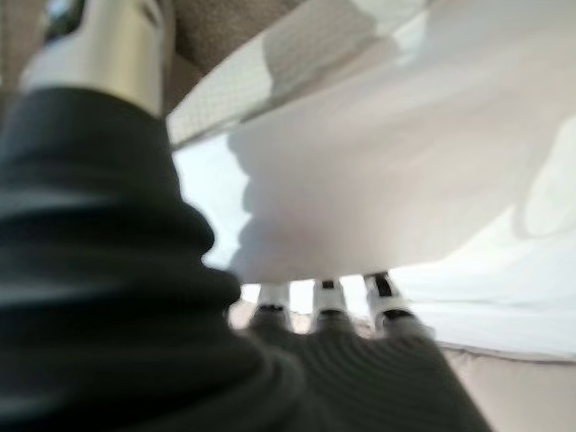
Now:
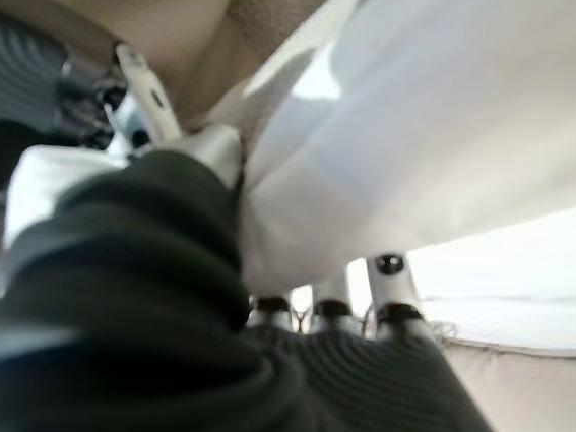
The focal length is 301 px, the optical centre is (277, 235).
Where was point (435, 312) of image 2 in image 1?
hidden
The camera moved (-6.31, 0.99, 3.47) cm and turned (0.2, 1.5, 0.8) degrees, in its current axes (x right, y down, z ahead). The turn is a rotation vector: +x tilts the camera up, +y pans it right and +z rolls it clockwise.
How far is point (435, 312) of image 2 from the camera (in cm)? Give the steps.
Match in image 1: hidden, so can't triangulate
Estimated depth ≈ 77.5 cm
